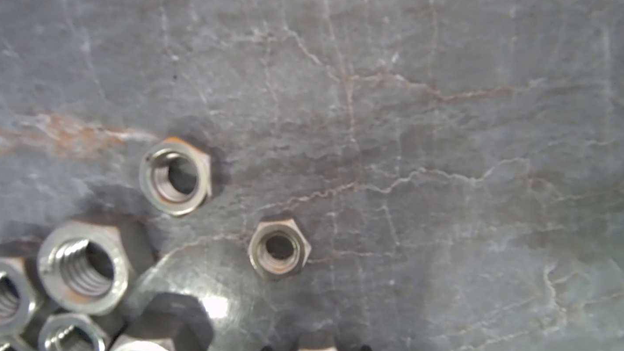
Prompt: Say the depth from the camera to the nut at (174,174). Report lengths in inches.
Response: 3.4 inches

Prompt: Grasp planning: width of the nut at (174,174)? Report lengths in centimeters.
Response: 2.1 centimeters

